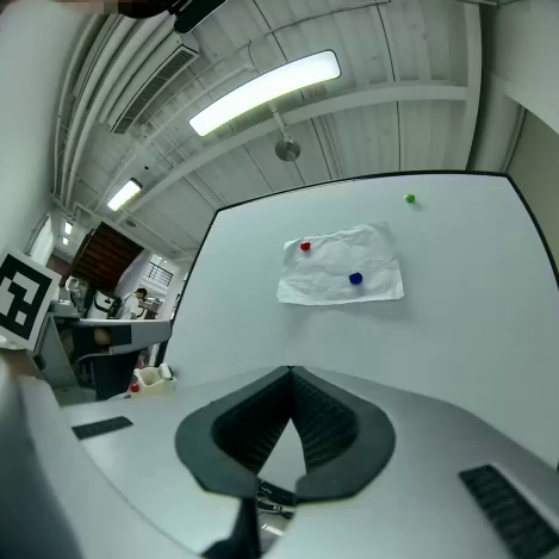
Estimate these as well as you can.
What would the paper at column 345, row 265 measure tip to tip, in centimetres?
It's about 30.4 cm long.
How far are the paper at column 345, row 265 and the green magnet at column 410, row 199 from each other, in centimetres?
Just about 28.8 cm.
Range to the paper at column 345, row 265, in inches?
It's about 17.5 in away.
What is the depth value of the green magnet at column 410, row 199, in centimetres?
45.3 cm, roughly.
